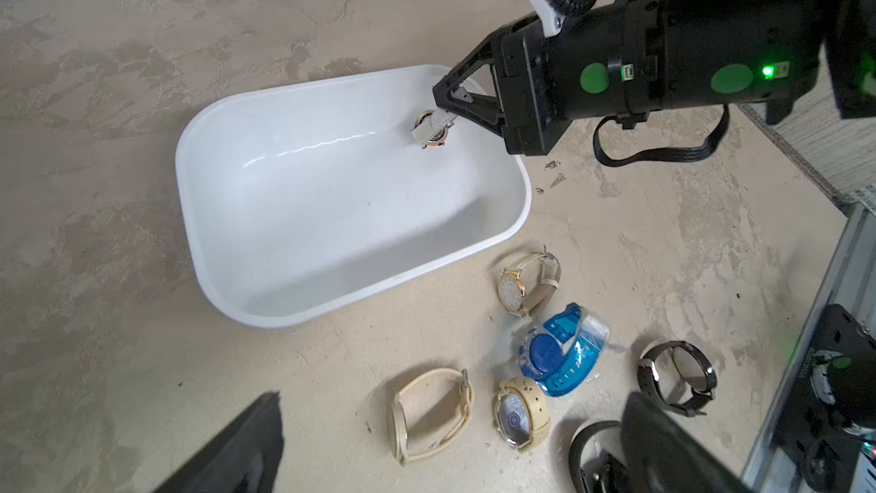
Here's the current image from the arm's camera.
Query: fingertips to the black watch seen at (701, 379), forward component along the tool axis only?
Result: 163 mm.
Query: From the jaws, how far left or right is the black watch seen at (701, 379)?
Result: 227 mm right.
